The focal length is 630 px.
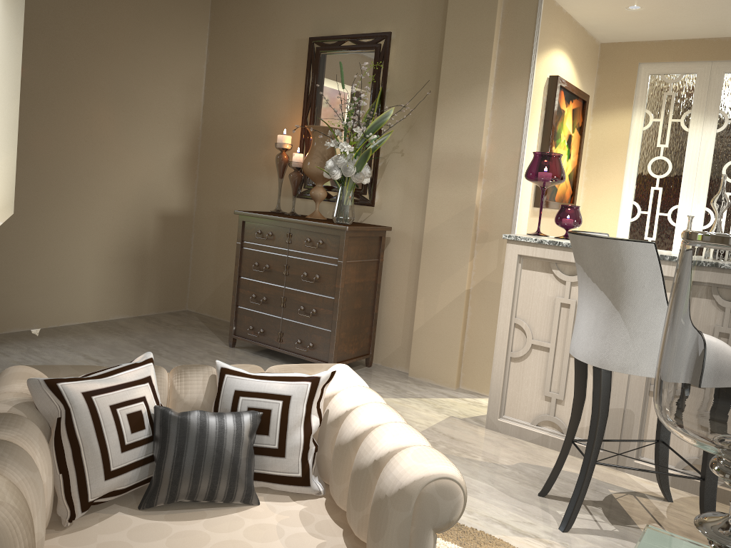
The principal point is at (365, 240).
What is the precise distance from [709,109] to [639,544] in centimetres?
617

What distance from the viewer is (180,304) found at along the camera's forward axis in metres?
4.57

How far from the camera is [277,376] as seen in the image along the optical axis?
4.64 feet

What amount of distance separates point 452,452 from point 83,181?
2723 mm

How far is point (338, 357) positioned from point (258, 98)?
187 centimetres

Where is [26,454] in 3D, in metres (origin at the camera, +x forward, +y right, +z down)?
(1.02, -0.55, 0.35)

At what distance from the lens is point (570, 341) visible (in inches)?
103

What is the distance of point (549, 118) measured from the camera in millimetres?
3306

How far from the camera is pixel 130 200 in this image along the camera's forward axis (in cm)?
412

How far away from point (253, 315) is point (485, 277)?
4.38 ft

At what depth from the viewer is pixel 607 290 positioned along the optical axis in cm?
194

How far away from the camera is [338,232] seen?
3.27m

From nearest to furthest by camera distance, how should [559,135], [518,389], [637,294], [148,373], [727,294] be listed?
[727,294] < [148,373] < [637,294] < [518,389] < [559,135]

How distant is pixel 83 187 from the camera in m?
3.84

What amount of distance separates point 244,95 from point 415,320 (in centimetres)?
196

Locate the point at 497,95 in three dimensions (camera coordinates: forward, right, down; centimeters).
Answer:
(324, 68, -74)

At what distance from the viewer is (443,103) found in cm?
335

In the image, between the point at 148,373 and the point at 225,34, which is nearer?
the point at 148,373

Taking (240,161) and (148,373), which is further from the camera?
(240,161)

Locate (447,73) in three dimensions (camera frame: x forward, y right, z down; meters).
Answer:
(3.34, 0.44, -0.88)

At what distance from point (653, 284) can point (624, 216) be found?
2214 mm

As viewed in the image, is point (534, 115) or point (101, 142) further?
point (101, 142)

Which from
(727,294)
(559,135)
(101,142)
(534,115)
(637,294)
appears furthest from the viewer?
(101,142)
